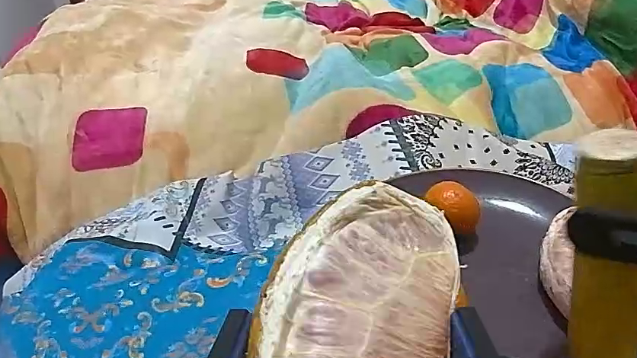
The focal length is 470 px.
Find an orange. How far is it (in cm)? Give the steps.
Position in the image: (460, 206)
Edge pixels: (436, 182), (475, 225)
Apparent size = √((475 - 436)² + (225 - 182)²) = 58 px
Actual size ≈ 3.6 cm
Depth = focal length · actual size / apparent size = 470 · 3.6 / 58 = 29.2 cm
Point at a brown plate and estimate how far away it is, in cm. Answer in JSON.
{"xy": [498, 257], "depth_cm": 27.5}
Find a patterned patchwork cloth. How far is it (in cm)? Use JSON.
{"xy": [143, 89], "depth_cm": 51.4}
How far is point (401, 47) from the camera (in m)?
0.657
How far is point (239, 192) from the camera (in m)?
0.426
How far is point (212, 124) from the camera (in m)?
0.476
